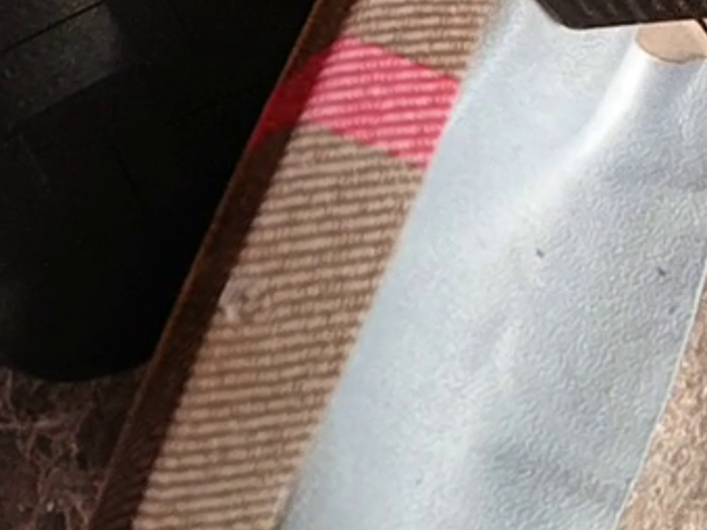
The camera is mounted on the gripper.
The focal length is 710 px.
[INFO] the spot at (352, 3) observed depth: 0.064 m
[INFO] the spot at (206, 171) distance to camera: 0.101 m
[INFO] sensor-to-spot at (154, 252) distance: 0.100 m
[INFO] the spot at (271, 46) camera depth: 0.104 m
